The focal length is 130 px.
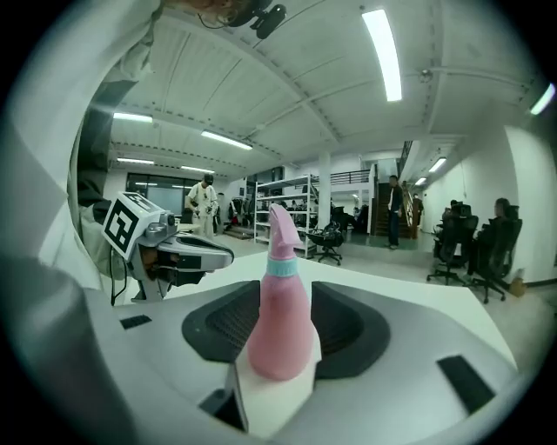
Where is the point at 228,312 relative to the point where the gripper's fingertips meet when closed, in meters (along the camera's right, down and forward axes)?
(-0.018, -0.009, -0.055)

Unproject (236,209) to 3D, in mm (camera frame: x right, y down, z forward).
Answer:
(-1714, -361, 4867)

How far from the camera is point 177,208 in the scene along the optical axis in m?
4.076

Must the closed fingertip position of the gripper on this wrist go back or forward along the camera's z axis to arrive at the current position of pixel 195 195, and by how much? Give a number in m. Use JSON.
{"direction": "forward", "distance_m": 1.939}

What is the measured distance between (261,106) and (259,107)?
0.113 ft

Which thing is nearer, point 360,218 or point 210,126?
point 210,126

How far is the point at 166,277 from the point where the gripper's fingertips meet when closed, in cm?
14.0

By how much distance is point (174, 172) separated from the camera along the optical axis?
12.696 feet

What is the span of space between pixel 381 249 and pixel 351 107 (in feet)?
8.701

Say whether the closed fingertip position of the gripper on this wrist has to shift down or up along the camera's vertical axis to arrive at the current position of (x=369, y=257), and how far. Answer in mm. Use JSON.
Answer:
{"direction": "down", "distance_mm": 765}

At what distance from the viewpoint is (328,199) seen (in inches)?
112.32

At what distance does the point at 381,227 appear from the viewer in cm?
340.0

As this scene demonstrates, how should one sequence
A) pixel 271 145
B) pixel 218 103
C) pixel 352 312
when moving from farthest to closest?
pixel 271 145, pixel 218 103, pixel 352 312

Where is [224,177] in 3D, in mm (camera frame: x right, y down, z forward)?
(-2276, -1652, 4974)

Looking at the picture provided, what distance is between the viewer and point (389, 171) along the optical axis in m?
3.431

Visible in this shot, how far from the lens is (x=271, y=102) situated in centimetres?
165.5

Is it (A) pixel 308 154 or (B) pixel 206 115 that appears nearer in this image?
(B) pixel 206 115

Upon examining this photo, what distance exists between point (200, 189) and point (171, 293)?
2.187 metres

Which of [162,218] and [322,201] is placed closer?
[162,218]

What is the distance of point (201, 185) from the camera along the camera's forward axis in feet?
6.771

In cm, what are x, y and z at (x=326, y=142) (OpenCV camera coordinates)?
(105.5, -175.5, 272.9)

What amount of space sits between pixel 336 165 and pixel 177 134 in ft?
16.937

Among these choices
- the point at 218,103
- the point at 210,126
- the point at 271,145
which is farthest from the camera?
the point at 271,145

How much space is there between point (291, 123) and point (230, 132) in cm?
132.5

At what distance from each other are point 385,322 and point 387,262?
304.6 cm

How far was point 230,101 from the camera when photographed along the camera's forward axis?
5.170ft

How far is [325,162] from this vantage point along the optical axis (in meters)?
2.851
